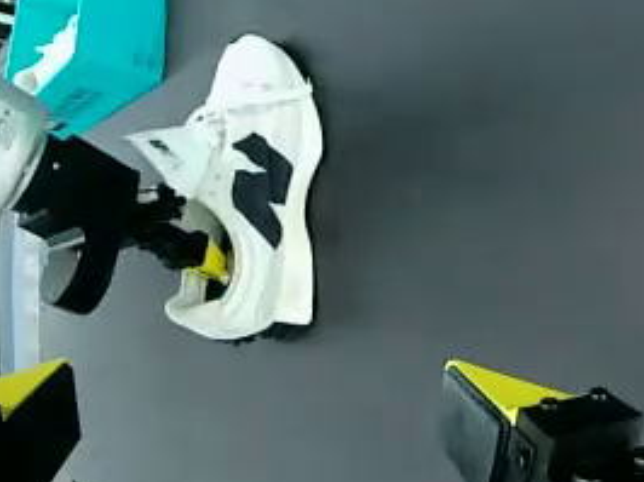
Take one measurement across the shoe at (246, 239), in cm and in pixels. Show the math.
Actual size ≈ 24.6 cm
Edges: (213, 77), (266, 331)
Size in the image = √((266 − 213)² + (331 − 77)²) = 259 px
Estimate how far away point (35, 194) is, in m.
0.320
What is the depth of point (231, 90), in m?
0.464
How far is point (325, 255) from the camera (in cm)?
44.7
